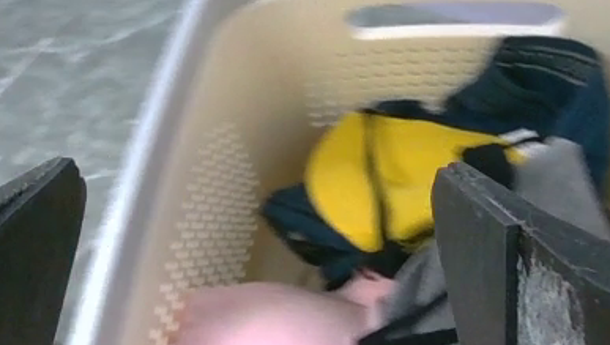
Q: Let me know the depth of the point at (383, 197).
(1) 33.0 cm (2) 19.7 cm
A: (1) 33.0 cm
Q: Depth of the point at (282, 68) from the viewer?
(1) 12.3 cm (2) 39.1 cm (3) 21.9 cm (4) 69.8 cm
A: (2) 39.1 cm
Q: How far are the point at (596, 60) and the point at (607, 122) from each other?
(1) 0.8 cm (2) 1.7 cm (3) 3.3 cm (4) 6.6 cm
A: (3) 3.3 cm
